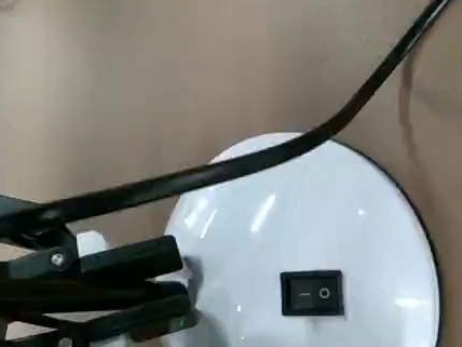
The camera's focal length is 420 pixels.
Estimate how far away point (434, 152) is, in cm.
14.7
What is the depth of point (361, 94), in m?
0.16
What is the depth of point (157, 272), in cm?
16.1
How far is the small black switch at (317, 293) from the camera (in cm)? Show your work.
Physical size ~ 2.4 cm
Endpoints: (282, 295), (341, 292)
Size in pixels = sqrt((341 - 282)**2 + (295 - 292)**2) = 59 px
Distance from the camera = focal length * physical size / size in pixels = 420 * 2.4 / 59 = 17.1 cm
